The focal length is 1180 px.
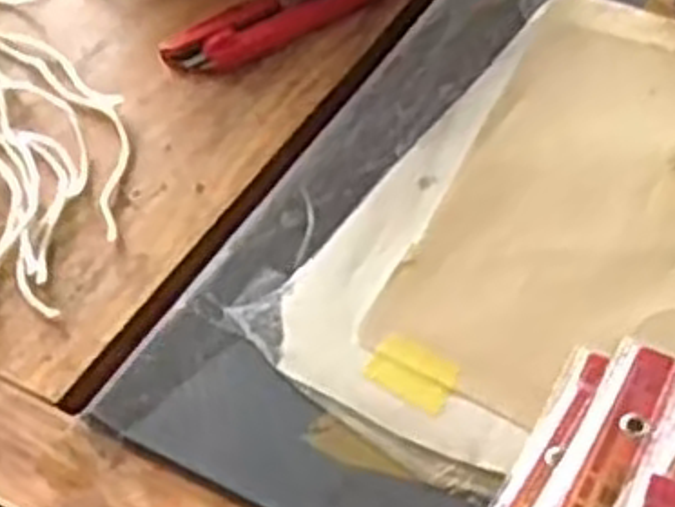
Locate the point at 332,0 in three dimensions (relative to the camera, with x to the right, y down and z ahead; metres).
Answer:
(-0.002, -0.111, 0.519)

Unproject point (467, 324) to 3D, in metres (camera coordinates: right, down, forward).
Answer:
(0.043, 0.024, 0.392)

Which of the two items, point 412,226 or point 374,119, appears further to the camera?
point 374,119

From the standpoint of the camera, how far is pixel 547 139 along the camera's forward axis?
1.462 feet

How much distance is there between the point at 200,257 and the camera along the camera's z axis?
0.433 meters

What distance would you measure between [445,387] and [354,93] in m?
0.154

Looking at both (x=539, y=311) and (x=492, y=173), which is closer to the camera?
(x=539, y=311)

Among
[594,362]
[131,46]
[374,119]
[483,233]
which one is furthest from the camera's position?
[131,46]

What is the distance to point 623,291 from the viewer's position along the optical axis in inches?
15.68

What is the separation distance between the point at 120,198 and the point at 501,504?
19.5 centimetres

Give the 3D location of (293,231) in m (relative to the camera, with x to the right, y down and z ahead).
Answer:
(-0.016, -0.008, 0.430)

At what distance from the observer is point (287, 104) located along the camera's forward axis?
19.09 inches

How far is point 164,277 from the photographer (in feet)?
1.407

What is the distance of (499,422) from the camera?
1.213 feet

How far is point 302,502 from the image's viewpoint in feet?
1.197

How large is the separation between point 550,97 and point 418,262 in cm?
9.8

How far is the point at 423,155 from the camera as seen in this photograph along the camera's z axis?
0.449 meters

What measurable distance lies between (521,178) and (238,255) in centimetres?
10.7

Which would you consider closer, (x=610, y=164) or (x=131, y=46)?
(x=610, y=164)

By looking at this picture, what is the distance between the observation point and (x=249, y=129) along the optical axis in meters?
0.476

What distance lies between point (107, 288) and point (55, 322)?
0.071 ft

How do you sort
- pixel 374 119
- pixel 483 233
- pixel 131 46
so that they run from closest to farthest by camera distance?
pixel 483 233
pixel 374 119
pixel 131 46

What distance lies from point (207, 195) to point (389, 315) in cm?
9.5
